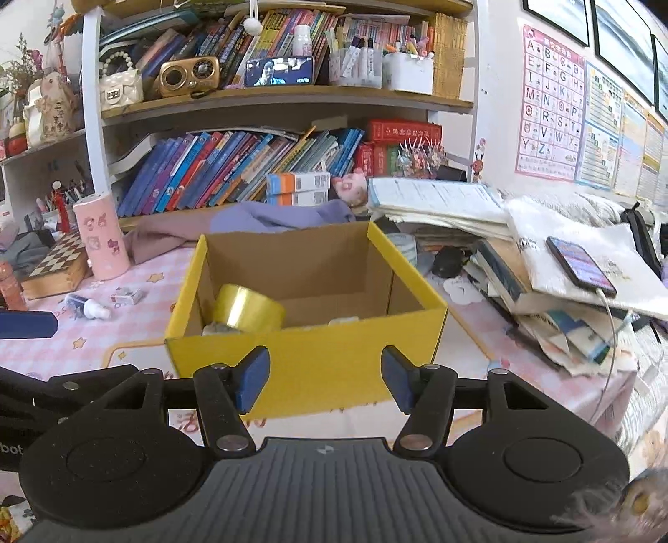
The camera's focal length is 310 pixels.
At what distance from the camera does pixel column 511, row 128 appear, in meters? 0.973 m.
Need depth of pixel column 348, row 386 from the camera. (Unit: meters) 0.281 m.
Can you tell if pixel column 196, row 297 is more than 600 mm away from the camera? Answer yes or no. No.
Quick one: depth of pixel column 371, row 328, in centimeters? 24.7 cm.
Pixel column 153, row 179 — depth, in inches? 26.4 in.
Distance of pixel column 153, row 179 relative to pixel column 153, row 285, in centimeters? 34.0 cm.
